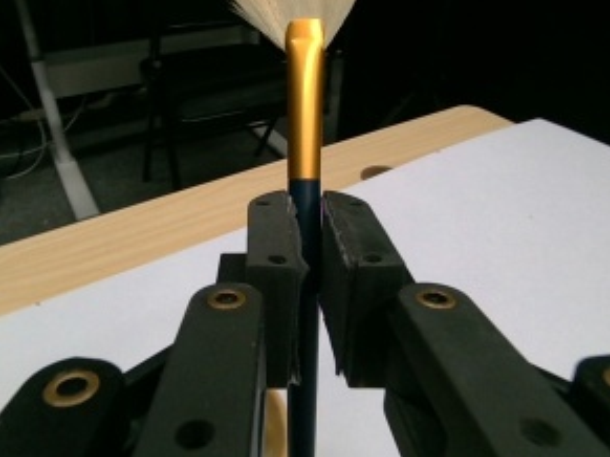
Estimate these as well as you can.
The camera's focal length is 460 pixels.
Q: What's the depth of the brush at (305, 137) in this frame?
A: 0.096 m
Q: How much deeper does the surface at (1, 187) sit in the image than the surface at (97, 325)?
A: 1.109 m
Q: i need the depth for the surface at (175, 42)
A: 1.440 m
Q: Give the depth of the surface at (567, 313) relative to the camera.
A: 0.332 m
